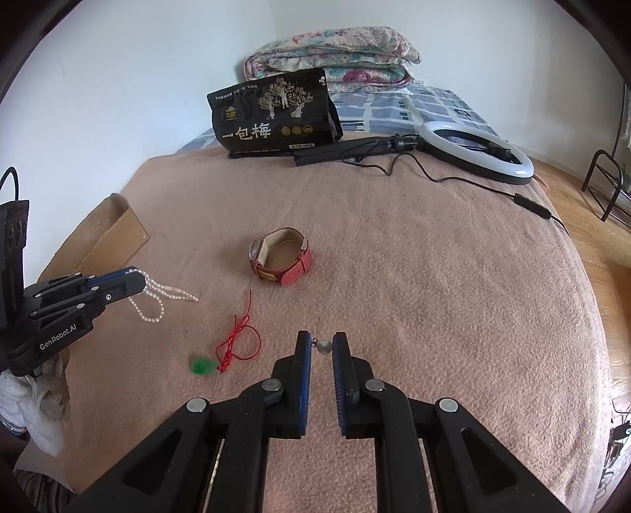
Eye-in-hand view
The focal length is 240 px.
Q: Can you tell how far the spot at pixel [463, 241] is from the camera? Roughly is fine.
A: 227 millimeters
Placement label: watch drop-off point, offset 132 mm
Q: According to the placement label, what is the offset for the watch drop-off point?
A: 132 mm
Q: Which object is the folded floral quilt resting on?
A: The bed
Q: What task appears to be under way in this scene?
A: Picking up and handling jewellery and accessories
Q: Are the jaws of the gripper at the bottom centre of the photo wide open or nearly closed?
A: Nearly closed
